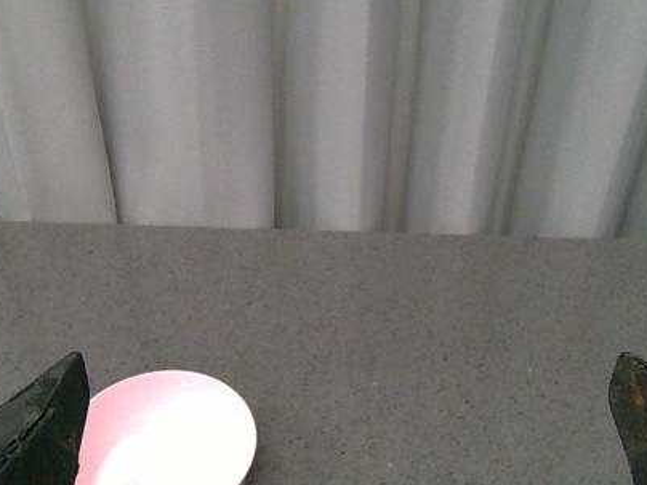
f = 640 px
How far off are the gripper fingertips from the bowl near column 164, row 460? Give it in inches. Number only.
15.0
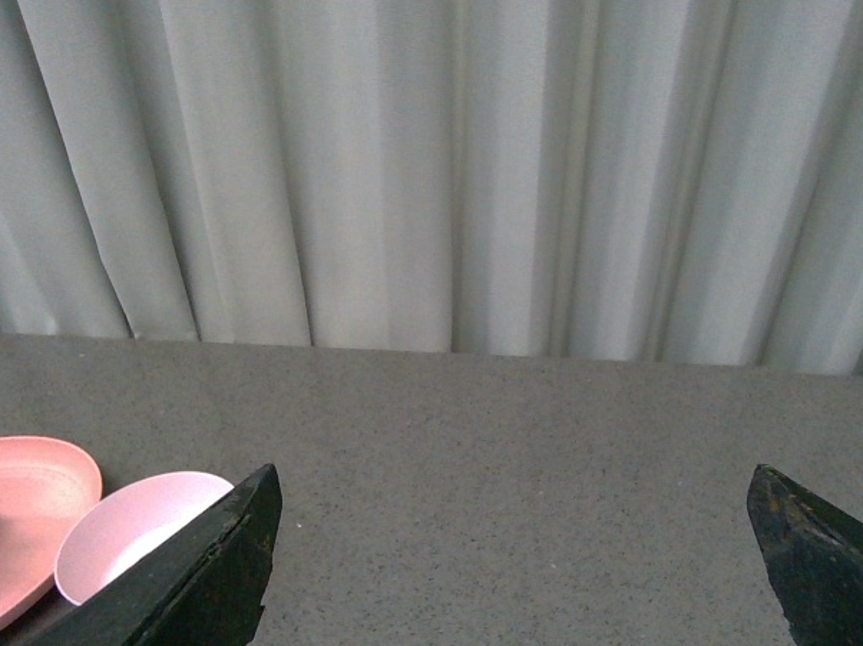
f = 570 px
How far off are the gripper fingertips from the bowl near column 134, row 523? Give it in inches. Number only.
17.0
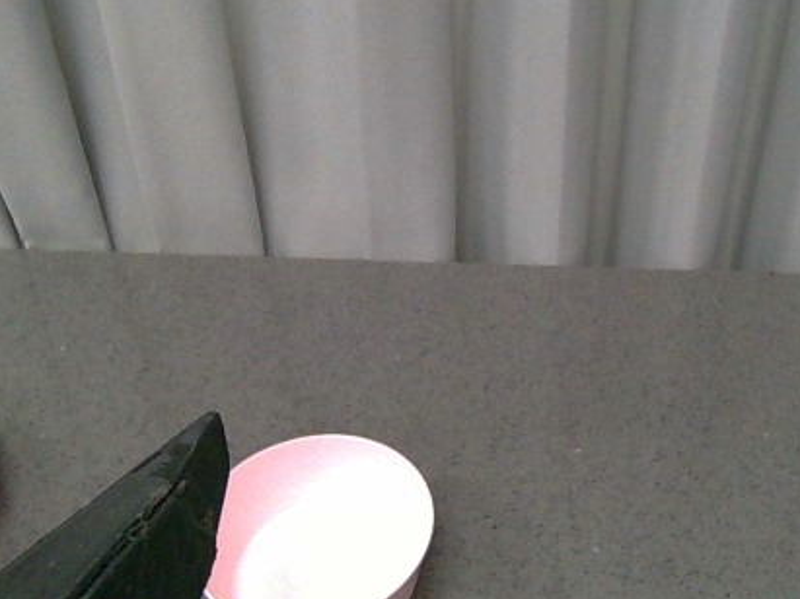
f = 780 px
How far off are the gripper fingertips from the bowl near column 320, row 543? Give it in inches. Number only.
15.0
